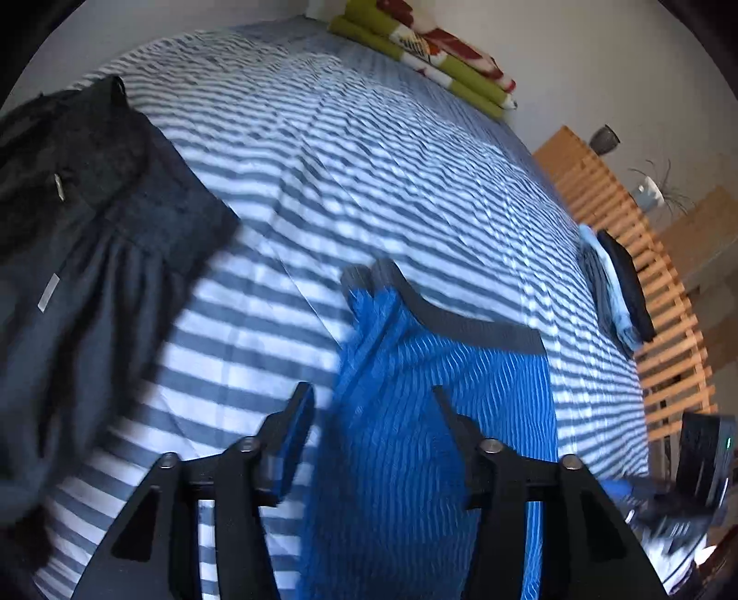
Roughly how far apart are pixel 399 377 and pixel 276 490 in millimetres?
107

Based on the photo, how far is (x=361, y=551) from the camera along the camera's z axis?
4.35 inches

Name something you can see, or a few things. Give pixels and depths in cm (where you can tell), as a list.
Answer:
- blue garment (430, 415)
- dark grey garment (105, 240)
- dark waistband (476, 325): 21.7 cm
- striped bedsheet (347, 162): 25.6 cm

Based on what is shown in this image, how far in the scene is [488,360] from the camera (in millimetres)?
202

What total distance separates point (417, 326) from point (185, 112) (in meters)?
0.30

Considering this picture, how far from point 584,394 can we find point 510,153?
2.756 feet

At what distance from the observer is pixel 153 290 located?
0.371ft

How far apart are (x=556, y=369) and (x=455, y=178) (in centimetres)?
28.9

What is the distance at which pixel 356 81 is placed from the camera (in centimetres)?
39.5

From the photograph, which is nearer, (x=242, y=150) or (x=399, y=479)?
(x=399, y=479)

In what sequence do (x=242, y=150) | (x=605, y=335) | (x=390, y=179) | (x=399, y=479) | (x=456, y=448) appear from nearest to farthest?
(x=456, y=448) → (x=399, y=479) → (x=242, y=150) → (x=390, y=179) → (x=605, y=335)

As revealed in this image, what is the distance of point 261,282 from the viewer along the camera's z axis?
0.526 ft

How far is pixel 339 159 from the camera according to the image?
25.2 centimetres

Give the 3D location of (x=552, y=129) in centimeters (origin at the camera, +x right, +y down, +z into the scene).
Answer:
(124.3, -126.4, 133.2)

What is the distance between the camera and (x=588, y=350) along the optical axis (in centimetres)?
36.3

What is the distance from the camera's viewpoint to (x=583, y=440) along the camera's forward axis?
261 mm

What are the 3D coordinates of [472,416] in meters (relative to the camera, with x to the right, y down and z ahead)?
(0.069, 0.069, 0.176)

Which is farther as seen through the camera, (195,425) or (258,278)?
(258,278)
